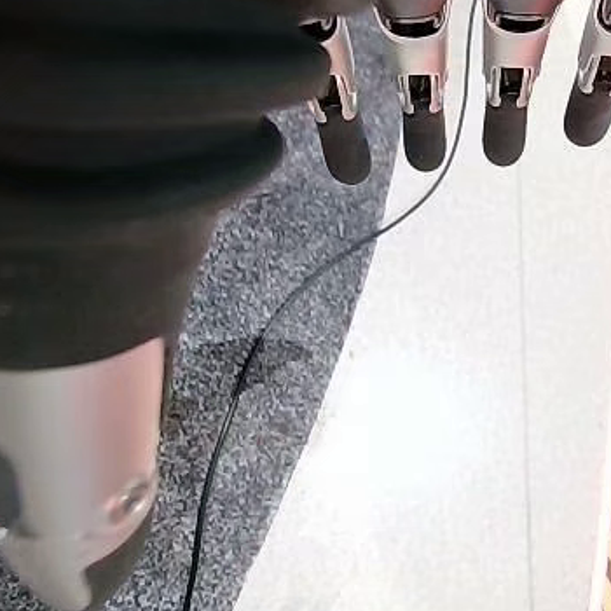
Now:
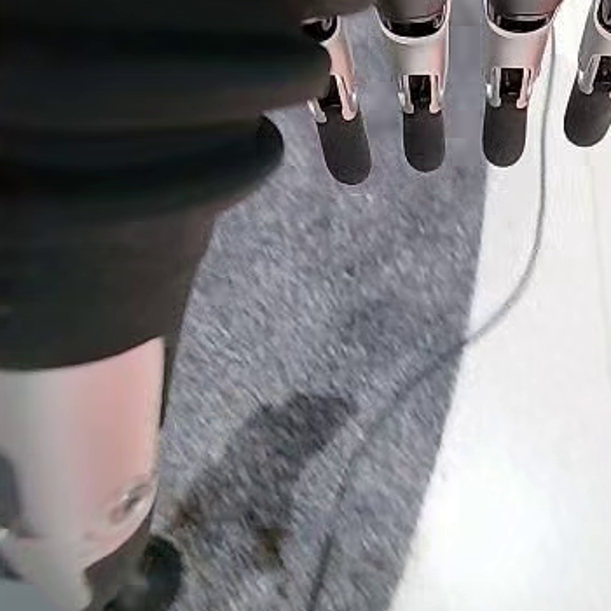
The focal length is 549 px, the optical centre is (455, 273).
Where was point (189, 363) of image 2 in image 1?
hidden
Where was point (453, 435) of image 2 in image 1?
[362, 318]
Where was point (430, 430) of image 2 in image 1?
[340, 312]
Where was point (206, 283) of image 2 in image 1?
hidden
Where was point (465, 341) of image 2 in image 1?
[378, 231]
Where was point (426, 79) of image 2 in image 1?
on the gripper
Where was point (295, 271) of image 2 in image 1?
hidden
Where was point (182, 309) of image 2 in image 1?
on the gripper
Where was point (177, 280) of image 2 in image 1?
on the gripper
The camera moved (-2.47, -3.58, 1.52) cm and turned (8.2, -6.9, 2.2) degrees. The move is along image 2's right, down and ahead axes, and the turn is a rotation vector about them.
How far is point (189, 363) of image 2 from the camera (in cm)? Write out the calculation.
Same point in image 1: hidden, so can't triangulate
Depth by eye ~ 53.0 cm
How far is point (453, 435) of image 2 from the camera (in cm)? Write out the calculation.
Same point in image 1: (362, 318)
Lens distortion: small
With the camera's turn undone = (362, 318) rotated by (-8.2, 6.9, -2.2) degrees = (431, 400)
Shift in y = 400 - 435 = -35 px
Pixels from centre = 400 - 273 = 127 px
Depth = (focal length * move down - pixels from centre * move ahead) / shift = (549 * (-3.58) - 127 * 1.52) / (-35) = (-1965.42 - 193.04) / (-35) = -2158.46 / (-35) = 61.7 cm
